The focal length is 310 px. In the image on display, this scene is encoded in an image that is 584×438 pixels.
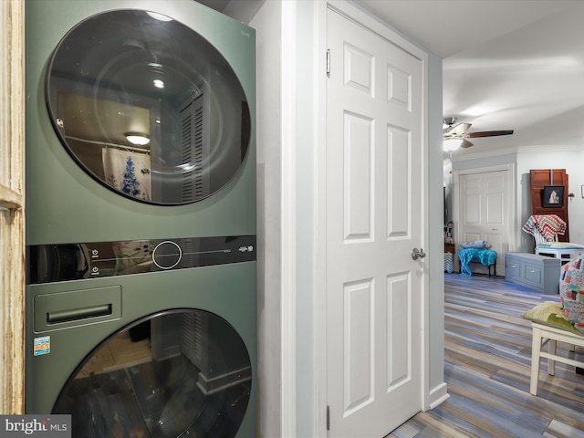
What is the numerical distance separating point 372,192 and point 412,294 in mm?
662

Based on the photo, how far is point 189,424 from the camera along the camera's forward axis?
37.9 inches

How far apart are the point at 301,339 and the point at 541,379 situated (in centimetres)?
210

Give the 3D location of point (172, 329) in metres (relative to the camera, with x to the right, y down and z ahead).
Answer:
(-0.36, 0.33, 0.94)

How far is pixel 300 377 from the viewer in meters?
1.28

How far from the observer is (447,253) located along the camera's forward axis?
22.0 ft

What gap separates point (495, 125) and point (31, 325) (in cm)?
562

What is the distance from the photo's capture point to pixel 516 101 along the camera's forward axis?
12.2 feet

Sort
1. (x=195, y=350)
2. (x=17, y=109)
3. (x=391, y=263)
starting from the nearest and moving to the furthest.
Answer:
(x=17, y=109), (x=195, y=350), (x=391, y=263)

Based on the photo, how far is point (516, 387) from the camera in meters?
2.14

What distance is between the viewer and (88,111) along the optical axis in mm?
799

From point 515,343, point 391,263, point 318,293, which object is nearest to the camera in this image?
point 318,293

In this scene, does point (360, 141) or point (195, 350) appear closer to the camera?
point (195, 350)

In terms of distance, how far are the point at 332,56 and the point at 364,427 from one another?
5.69ft

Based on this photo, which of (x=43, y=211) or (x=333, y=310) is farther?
(x=333, y=310)

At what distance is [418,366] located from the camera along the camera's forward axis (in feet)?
5.95

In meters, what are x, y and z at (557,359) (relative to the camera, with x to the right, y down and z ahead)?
(1.71, 0.91, 2.02)

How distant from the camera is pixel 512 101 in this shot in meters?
3.71

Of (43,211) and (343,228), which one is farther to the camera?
(343,228)

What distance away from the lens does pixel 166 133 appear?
0.93 metres

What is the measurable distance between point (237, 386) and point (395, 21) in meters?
1.82

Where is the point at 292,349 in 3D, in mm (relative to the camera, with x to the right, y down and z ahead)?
(2, 507, 1219)

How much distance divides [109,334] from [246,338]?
430 mm
